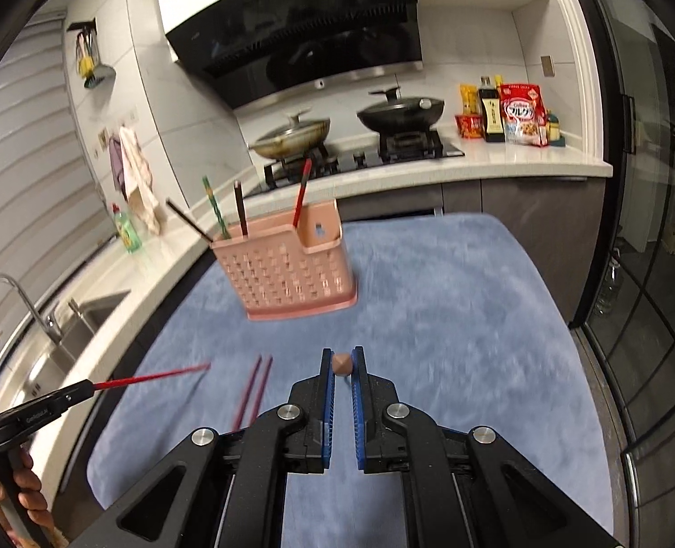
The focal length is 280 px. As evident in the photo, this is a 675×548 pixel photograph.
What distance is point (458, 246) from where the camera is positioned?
46.8 centimetres

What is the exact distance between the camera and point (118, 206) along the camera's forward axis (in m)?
0.863

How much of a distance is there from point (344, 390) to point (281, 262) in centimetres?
18.6

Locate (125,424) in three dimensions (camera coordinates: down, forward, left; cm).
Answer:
(23.5, 30.1, 34.8)

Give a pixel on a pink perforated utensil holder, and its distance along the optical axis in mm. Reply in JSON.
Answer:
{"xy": [293, 275], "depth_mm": 388}

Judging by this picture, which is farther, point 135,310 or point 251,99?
point 251,99

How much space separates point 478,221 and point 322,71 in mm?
938

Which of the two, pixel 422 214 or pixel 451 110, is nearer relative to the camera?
pixel 422 214

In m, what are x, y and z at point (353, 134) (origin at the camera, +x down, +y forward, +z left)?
(-0.660, 1.193, -0.073)

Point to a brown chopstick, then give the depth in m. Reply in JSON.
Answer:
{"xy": [343, 363], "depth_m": 0.118}

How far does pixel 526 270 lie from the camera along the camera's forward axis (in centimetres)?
36.6

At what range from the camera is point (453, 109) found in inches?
40.96

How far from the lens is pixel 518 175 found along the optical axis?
0.639 m

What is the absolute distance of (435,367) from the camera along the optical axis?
288 mm

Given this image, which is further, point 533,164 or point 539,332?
point 533,164

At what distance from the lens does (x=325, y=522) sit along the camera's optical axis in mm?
174

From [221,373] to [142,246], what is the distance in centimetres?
87.3

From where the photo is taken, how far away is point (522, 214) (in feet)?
2.339

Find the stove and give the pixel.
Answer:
[365,150]

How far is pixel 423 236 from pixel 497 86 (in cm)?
83.2

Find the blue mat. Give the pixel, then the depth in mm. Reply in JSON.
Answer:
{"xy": [455, 324], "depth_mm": 330}
